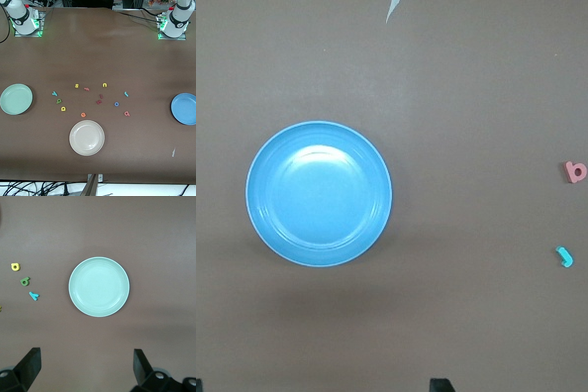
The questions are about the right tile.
width (the blue plate at column 319, row 195): 19.9 cm
viewer distance to the blue plate at column 319, row 195: 53.7 cm
